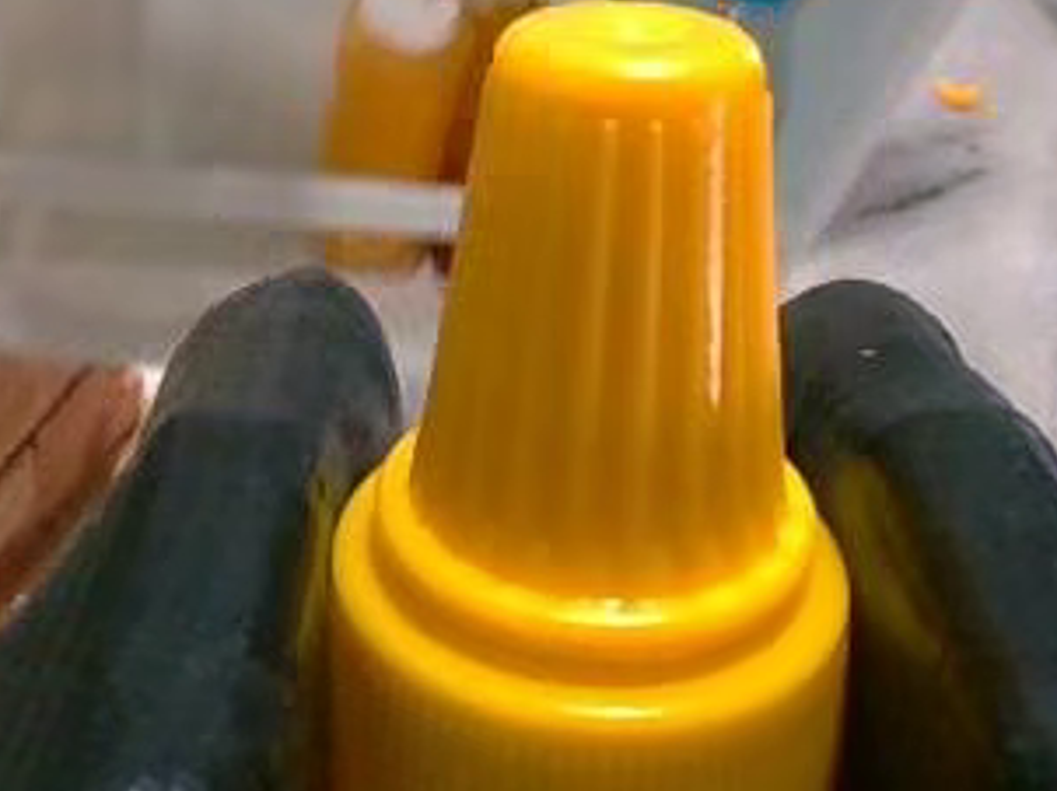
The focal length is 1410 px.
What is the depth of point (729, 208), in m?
0.066
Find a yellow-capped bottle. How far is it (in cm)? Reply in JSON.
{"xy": [586, 565], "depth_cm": 6.6}
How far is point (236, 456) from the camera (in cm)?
7.4
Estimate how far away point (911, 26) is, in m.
0.464
